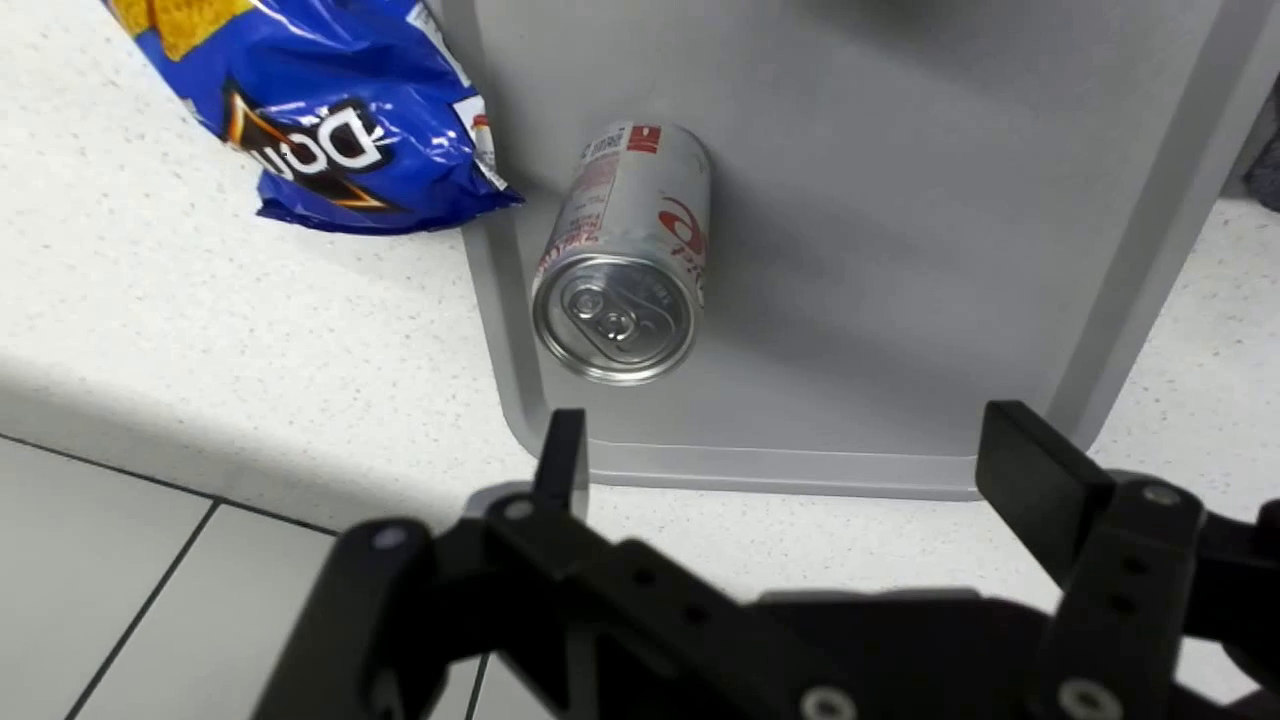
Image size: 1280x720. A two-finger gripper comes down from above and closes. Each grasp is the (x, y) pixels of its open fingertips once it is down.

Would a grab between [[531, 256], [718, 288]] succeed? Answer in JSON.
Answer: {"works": true}

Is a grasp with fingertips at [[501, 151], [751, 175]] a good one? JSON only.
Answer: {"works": false, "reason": "slips"}

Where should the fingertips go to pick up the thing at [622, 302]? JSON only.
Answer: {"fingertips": [[518, 243], [732, 290]]}

